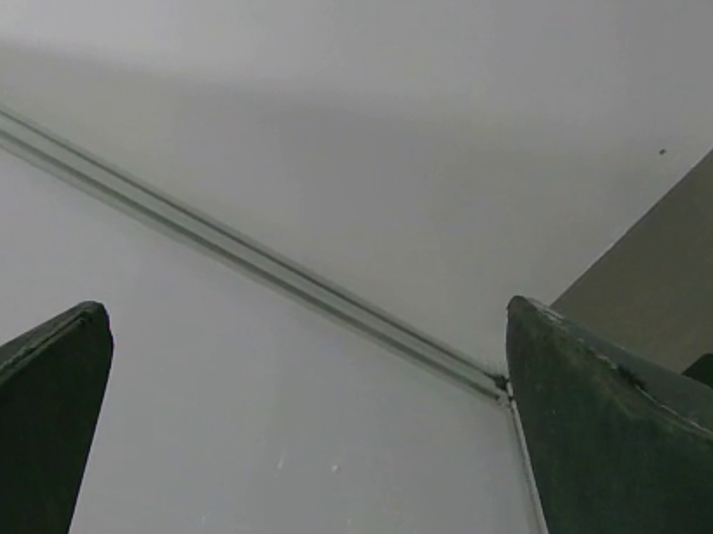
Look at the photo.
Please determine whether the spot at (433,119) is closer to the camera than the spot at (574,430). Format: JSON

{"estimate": false}

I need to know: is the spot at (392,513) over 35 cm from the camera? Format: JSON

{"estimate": true}

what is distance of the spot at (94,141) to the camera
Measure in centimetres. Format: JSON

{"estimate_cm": 71.3}

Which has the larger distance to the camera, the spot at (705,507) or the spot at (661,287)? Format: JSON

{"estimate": "spot at (661,287)"}

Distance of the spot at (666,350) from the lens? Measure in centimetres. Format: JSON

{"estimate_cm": 64.0}

